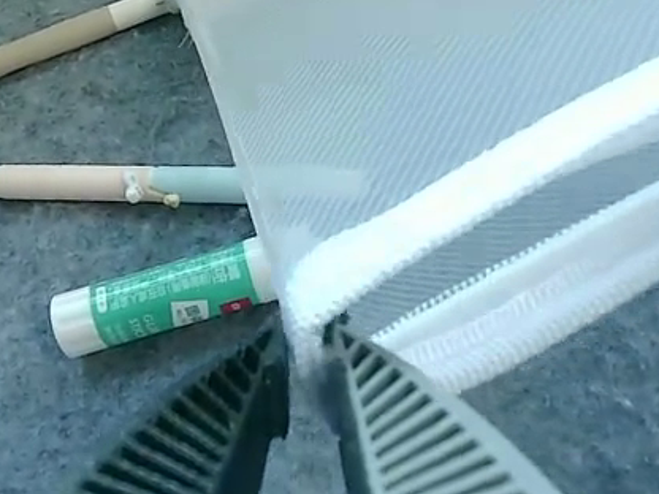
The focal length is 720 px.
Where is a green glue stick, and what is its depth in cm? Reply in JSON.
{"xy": [160, 300], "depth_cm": 20.1}
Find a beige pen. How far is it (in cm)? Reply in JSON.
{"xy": [62, 37], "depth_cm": 27.1}
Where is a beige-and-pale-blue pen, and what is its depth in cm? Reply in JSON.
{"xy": [103, 181], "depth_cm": 23.1}
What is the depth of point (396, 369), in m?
0.109
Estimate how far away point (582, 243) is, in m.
0.127
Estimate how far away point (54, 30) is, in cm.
27.1
